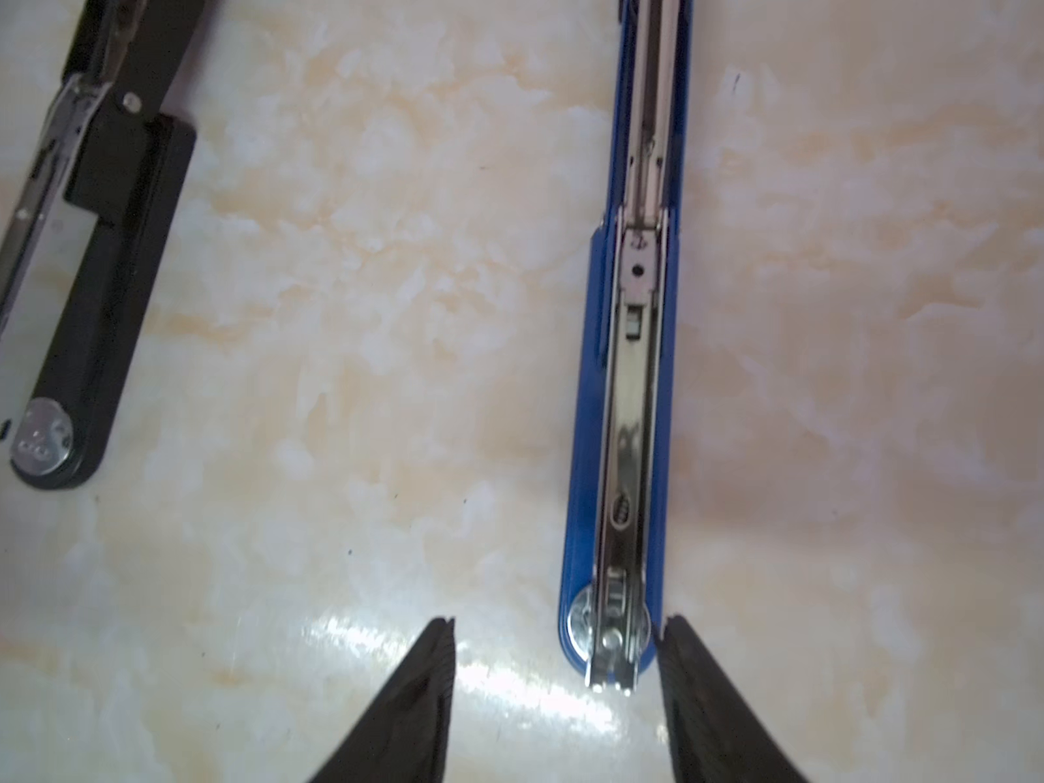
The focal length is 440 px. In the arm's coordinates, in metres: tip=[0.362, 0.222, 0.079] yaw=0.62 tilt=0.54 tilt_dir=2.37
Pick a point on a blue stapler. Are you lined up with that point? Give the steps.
Blue stapler: at (630, 406)
Going straight down, the gripper lands at: (569, 556)
Offset right in the image ≈ 0.021 m
Offset up in the image ≈ 0.049 m
Image right, in the arm's axes = (cos(yaw), sin(yaw)) = (cos(0.62), sin(0.62)) = (0.814, 0.581)
Image up, in the arm's axes = (-sin(yaw), cos(yaw)) = (-0.581, 0.814)
Move = offset right × image right + offset up × image up = 0.021 × (0.814, 0.581) + 0.049 × (-0.581, 0.814) = (-0.011, 0.052) m
Target = tip + move = (0.362, 0.222) + (-0.011, 0.052) = (0.351, 0.274) m
Distance to move = √((-0.011)² + 0.052²) = 0.053 m
Lined up (within 0.02 m)? 0.053 ≥ 0.02, so no
